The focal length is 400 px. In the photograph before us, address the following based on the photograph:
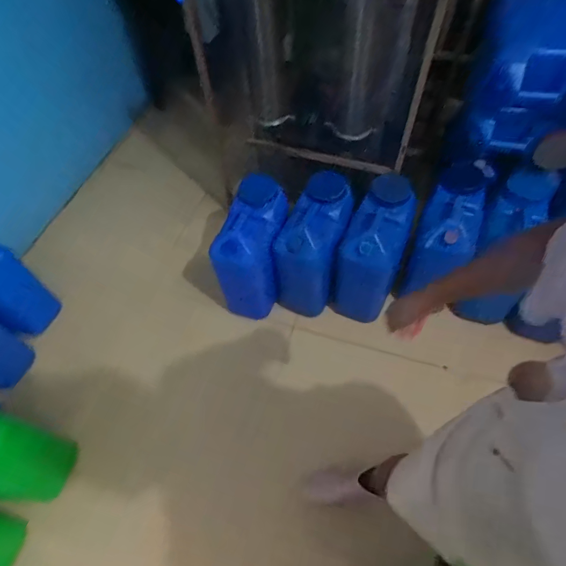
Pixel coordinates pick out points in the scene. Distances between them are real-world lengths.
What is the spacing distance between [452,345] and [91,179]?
1.355 meters

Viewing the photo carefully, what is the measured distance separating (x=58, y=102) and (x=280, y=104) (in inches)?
40.59

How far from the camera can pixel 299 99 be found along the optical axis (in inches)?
45.90

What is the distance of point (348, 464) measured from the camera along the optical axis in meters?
1.519

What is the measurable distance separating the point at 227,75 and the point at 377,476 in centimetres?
116.6

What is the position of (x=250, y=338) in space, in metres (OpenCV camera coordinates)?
(-0.121, 0.207, 1.500)

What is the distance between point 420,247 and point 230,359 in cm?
81.8

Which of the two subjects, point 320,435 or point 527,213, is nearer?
point 527,213

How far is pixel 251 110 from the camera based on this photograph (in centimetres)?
125.0

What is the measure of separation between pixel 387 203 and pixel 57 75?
1.409 metres

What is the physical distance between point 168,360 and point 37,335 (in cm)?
44.8

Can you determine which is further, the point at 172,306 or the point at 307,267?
the point at 172,306

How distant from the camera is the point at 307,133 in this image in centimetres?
126.1

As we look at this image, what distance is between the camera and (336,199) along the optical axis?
118.1 cm

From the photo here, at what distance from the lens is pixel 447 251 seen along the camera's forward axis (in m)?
1.142

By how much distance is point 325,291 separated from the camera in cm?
131.8

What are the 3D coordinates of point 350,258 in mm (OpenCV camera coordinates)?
(199, -72, 1187)

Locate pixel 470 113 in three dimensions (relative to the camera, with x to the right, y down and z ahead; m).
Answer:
(0.549, -0.498, 1.178)

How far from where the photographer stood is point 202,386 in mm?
1542

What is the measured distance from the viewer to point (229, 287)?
136.9 centimetres

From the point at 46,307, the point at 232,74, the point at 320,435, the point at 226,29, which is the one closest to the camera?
the point at 226,29

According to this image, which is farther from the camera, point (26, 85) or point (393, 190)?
point (26, 85)

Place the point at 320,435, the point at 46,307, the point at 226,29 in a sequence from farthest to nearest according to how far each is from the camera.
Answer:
the point at 320,435 > the point at 46,307 > the point at 226,29
